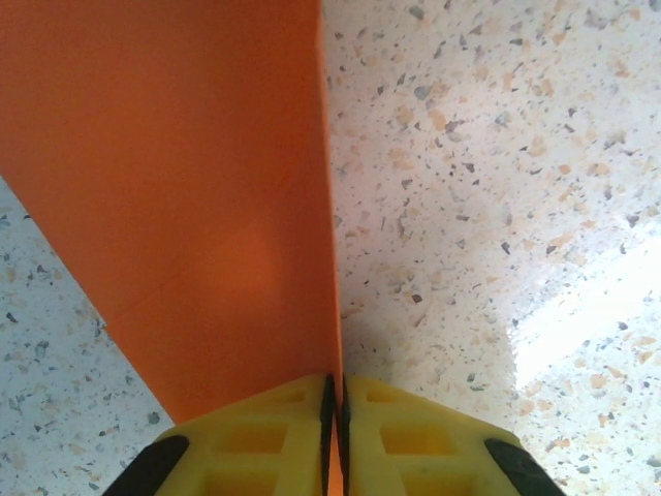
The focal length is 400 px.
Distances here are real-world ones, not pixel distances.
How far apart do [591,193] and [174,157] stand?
8.9 centimetres

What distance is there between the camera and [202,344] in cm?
9.6

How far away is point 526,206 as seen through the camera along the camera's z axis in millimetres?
84

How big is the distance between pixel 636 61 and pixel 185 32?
91 millimetres

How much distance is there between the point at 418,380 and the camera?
0.094 m

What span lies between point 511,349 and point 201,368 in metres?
0.073

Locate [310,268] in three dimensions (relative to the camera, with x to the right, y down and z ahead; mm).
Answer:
(-5, 5, 91)

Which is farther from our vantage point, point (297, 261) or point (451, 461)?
point (297, 261)

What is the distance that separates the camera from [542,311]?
0.285 ft

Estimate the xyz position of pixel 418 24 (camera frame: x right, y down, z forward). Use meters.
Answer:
(0.018, -0.046, 0.083)

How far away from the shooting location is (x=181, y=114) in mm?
87

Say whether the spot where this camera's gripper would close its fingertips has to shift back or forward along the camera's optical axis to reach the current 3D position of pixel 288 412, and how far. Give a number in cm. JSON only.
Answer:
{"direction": "back", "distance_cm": 2.3}

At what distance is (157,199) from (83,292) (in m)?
0.037

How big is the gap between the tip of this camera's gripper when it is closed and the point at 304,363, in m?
0.010

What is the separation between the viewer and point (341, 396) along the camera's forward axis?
0.294ft

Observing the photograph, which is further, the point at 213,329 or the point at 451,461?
the point at 213,329

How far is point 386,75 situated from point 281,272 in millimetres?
48

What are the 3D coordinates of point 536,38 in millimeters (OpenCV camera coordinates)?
(41, -42, 79)

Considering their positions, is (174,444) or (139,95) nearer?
(174,444)

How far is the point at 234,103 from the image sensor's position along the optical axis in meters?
0.084

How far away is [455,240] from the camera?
0.288 feet

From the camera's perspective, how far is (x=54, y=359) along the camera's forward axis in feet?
0.360

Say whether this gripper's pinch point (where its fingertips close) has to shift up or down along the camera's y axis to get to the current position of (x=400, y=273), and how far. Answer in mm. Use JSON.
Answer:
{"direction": "up", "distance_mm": 28}

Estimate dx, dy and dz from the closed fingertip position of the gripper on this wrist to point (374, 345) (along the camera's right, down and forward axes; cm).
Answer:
(0.9, -1.1, 0.1)

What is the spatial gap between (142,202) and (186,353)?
0.038 m
